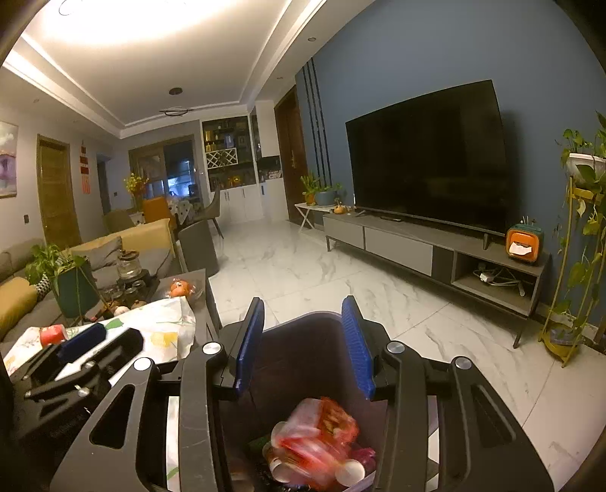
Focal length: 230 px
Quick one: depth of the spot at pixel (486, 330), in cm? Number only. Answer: 86
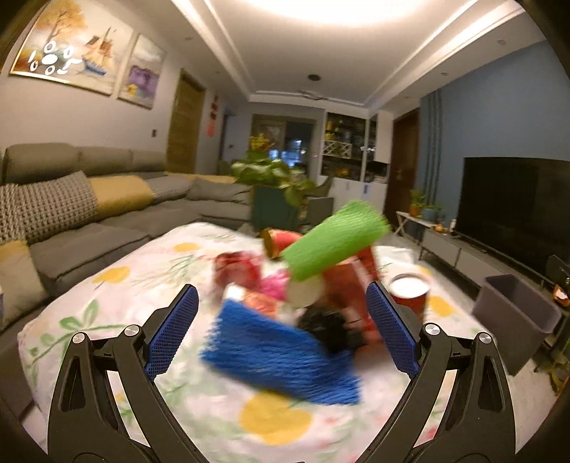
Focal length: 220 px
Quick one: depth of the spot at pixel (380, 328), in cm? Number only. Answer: 9
